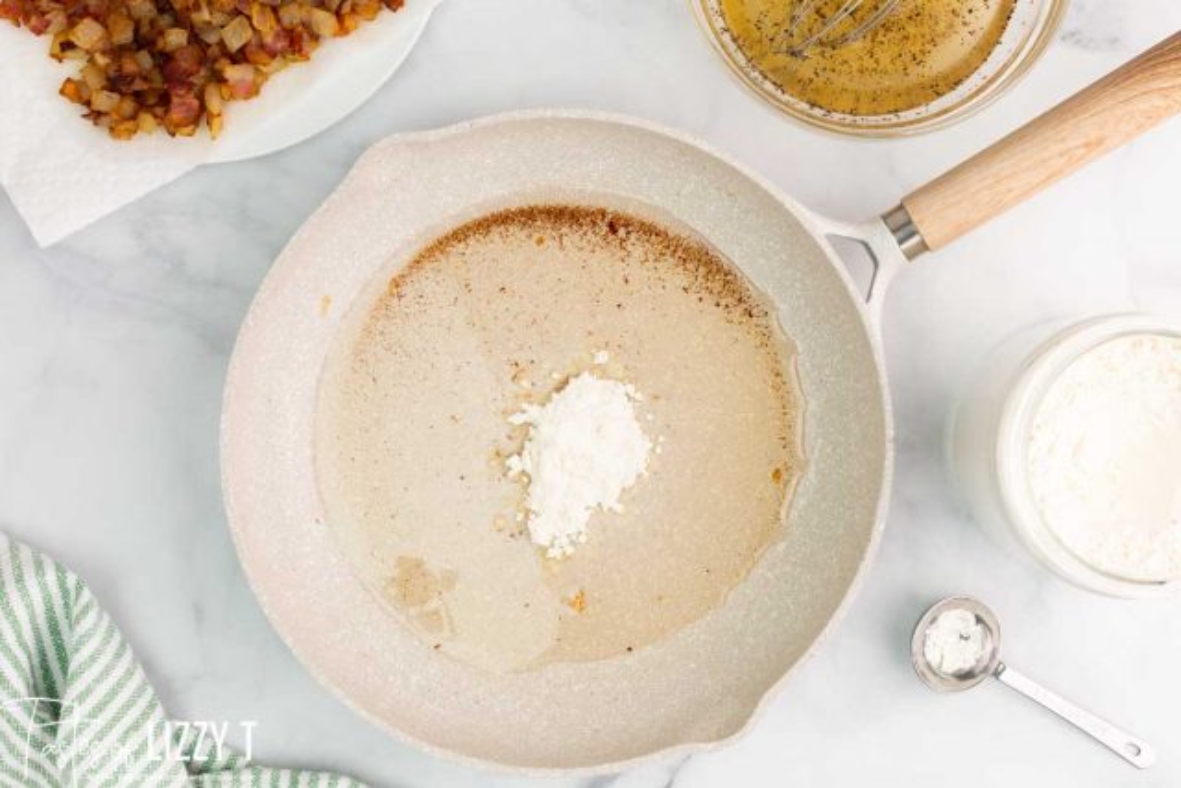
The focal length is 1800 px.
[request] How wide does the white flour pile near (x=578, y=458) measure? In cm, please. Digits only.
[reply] 5.3
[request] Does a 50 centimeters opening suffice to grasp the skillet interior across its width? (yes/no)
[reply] yes
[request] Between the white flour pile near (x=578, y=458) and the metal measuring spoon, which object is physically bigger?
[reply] metal measuring spoon
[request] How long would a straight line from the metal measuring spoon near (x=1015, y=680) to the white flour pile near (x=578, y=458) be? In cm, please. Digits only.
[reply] 19.7
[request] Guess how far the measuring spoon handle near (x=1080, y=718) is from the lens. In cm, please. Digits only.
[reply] 71.9
